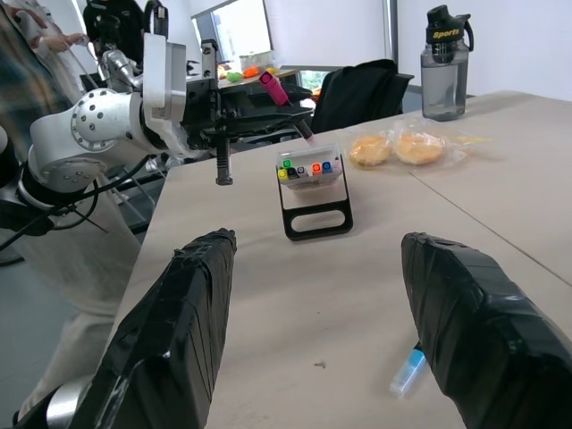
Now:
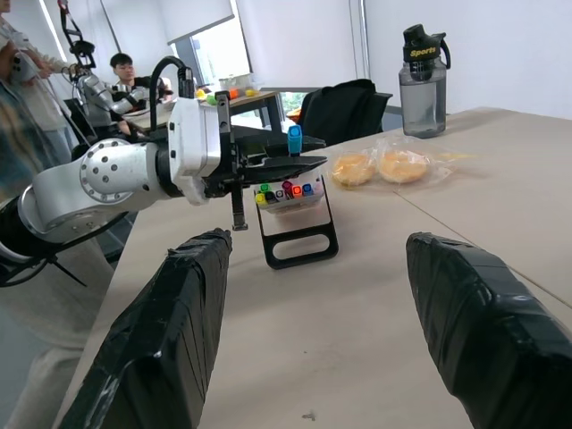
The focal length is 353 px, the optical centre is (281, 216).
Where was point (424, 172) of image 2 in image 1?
[439, 154]
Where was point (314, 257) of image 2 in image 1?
[330, 231]
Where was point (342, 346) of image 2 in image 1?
[353, 308]
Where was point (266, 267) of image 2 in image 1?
[285, 238]
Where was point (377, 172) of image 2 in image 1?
[394, 152]
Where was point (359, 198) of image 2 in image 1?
[375, 178]
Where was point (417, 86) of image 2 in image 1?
[439, 68]
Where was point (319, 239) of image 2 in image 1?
[335, 215]
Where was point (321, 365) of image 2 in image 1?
[333, 323]
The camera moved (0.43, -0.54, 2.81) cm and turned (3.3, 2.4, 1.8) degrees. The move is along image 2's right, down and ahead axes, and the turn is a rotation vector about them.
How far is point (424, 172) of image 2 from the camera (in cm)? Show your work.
Same point in image 1: (439, 154)
Lens distortion: small
Without the rotation = (439, 154) rotated by (-3.3, -2.4, -1.8) degrees = (419, 171)
Parallax in x = 419 - 424 = -5 px, too small to triangulate
Depth by eye ~ 47.8 cm
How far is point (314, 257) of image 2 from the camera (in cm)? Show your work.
Same point in image 1: (330, 231)
Lens distortion: small
Without the rotation = (330, 231) rotated by (-3.3, -2.4, -1.8) degrees = (316, 250)
Parallax in y = 250 - 257 = -7 px, too small to triangulate
Depth by eye ~ 36.4 cm
